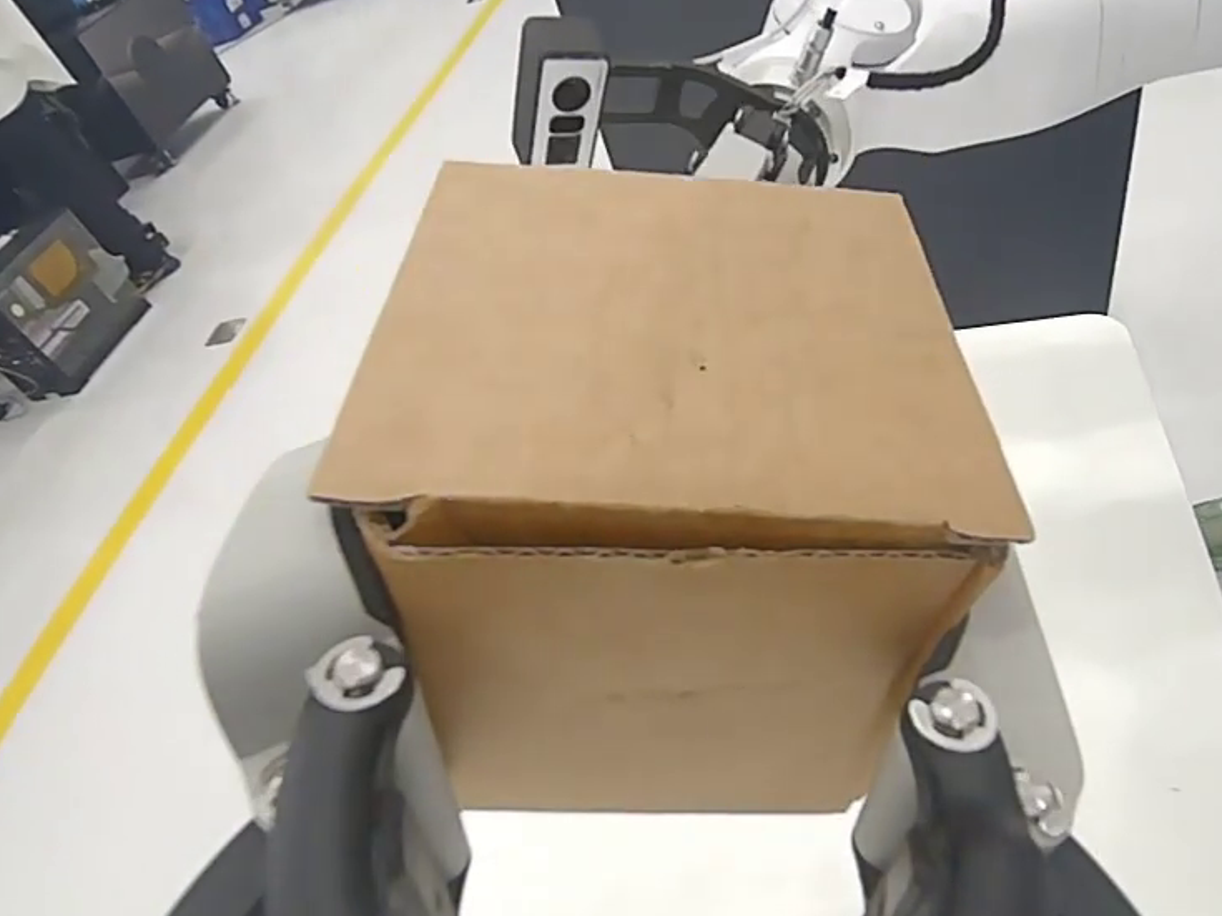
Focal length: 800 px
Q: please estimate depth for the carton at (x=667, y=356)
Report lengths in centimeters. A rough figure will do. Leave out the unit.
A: 11
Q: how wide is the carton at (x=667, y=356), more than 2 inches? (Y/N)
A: Y
